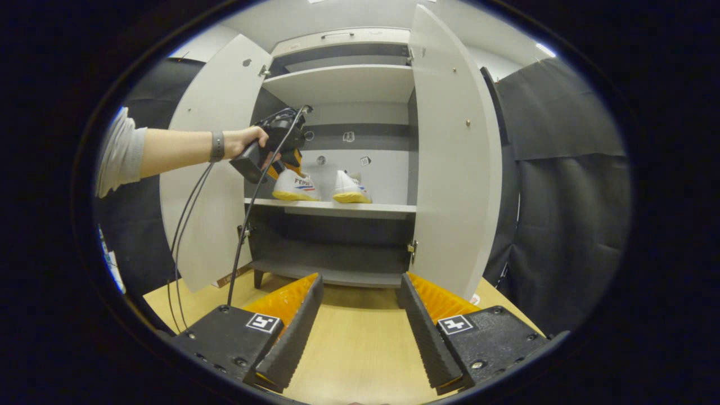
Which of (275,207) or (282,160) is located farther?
(275,207)

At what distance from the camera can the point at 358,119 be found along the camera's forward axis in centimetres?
62.2

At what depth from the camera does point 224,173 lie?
34.5 centimetres

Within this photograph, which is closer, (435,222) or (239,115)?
(435,222)

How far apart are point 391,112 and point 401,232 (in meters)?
0.52

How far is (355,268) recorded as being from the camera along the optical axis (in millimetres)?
477

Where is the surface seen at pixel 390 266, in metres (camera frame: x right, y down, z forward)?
(0.084, 0.194, 0.485)

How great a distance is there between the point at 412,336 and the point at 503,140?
116.2 cm

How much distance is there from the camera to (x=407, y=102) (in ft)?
1.88

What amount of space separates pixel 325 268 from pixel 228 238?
285 millimetres

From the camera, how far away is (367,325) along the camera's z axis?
1.214ft

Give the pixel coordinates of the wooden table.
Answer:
(360, 348)

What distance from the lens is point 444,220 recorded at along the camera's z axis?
0.24 meters

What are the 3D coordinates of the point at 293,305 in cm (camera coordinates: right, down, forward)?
(-4.4, 7.2, 9.4)

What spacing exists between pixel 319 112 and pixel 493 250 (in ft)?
4.07

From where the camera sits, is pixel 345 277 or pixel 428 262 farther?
pixel 345 277

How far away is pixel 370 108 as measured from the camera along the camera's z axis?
0.61 meters

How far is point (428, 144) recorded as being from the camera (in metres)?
0.31
